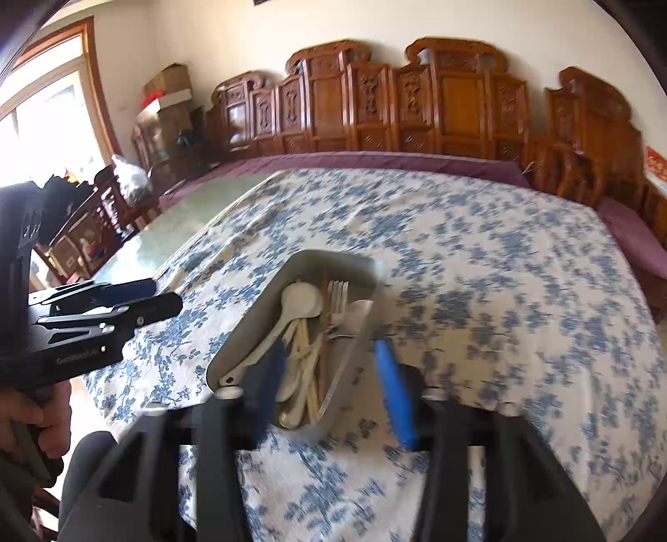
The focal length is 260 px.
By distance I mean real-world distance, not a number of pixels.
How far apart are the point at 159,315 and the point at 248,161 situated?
1647 mm

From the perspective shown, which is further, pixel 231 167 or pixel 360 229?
pixel 231 167

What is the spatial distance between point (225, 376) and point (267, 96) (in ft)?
5.523

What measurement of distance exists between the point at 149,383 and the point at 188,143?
5.898 feet

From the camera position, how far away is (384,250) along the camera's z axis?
15.40 inches

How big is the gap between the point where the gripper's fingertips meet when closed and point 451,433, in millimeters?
79

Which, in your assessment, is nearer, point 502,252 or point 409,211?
point 502,252

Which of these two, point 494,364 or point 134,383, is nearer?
point 494,364

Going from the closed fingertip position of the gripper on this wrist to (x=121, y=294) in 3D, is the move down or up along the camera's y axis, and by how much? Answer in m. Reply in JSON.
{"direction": "up", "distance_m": 0.026}

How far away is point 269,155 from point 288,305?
1508 mm

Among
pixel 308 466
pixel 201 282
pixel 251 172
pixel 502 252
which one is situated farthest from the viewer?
pixel 251 172

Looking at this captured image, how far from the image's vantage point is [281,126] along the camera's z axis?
1359 mm

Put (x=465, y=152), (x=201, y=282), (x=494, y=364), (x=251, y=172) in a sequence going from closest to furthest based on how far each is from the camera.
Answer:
1. (x=494, y=364)
2. (x=201, y=282)
3. (x=465, y=152)
4. (x=251, y=172)

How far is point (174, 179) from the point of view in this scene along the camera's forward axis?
4.850ft

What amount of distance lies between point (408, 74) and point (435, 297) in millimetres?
1238

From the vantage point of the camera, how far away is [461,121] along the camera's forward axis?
936mm

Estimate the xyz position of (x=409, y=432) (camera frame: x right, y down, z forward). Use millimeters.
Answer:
(23, 44, 63)

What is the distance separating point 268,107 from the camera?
1328 millimetres

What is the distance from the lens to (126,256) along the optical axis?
0.582m

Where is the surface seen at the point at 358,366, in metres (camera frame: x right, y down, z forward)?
(0.027, 0.088, 0.254)

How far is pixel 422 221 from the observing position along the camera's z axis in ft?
1.438

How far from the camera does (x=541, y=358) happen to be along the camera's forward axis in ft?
0.689

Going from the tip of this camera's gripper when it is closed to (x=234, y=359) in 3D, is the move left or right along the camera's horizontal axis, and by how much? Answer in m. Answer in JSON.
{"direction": "left", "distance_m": 0.104}

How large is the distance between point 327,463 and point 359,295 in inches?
7.96

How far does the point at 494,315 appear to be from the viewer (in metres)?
0.268

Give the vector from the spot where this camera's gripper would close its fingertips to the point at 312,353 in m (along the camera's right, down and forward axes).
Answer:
(-0.022, 0.039, 0.134)

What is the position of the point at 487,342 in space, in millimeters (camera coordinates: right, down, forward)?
(174, 69, 244)
